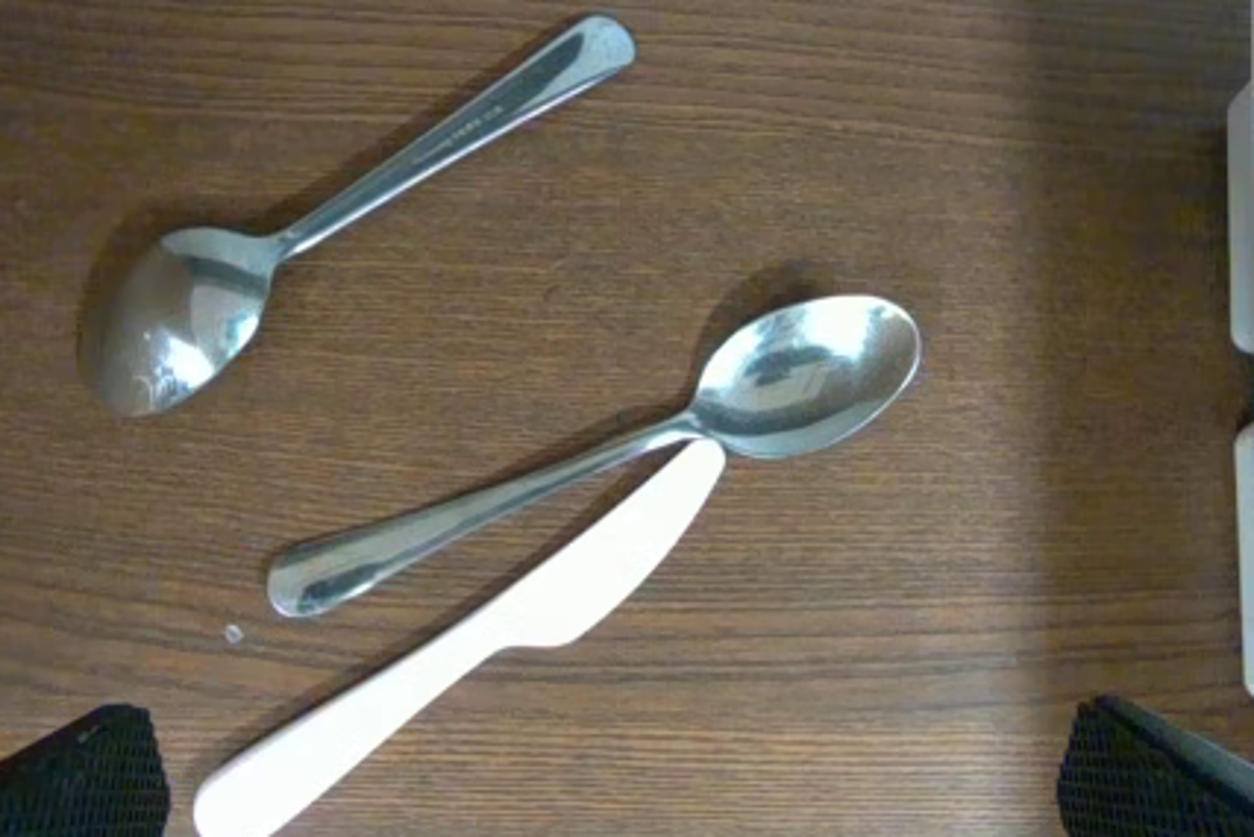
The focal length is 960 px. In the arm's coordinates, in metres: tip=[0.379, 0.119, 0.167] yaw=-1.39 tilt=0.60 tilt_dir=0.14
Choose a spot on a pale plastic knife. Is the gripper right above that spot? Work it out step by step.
Pale plastic knife: at (541, 615)
Where the gripper would land: (598, 622)
Offset right in the picture ≈ -0.016 m
Offset up in the picture ≈ 0.002 m
Picture right, in the arm's axes = (cos(yaw), sin(yaw)) = (cos(-1.39), sin(-1.39)) = (0.180, -0.984)
Picture up, in the arm's axes = (-sin(yaw), cos(yaw)) = (0.984, 0.180)
Move = offset right · picture right + offset up · picture up = -0.016 · (0.180, -0.984) + 0.002 · (0.984, 0.180) = (-0.001, 0.016) m
Goal = tip + move = (0.379, 0.119) + (-0.001, 0.016) = (0.378, 0.135) m
Length of the move = √((-0.001)² + 0.016²) = 0.016 m
Lined up (within 0.02 m)? 0.016 < 0.02, so yes
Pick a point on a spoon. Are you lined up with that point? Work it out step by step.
Spoon: at (814, 365)
Where the gripper would land: (598, 622)
Offset right in the picture ≈ 0.062 m
Offset up in the picture ≈ 0.074 m
Picture right, in the arm's axes = (cos(yaw), sin(yaw)) = (cos(-1.39), sin(-1.39)) = (0.180, -0.984)
Picture up, in the arm's axes = (-sin(yaw), cos(yaw)) = (0.984, 0.180)
Move = offset right · picture right + offset up · picture up = 0.062 · (0.180, -0.984) + 0.074 · (0.984, 0.180) = (0.084, -0.048) m
Goal = tip + move = (0.379, 0.119) + (0.084, -0.048) = (0.463, 0.071) m
Length of the move = √(0.084² + (-0.048)²) = 0.097 m
Lined up (within 0.02 m)? 0.097 ≥ 0.02, so no
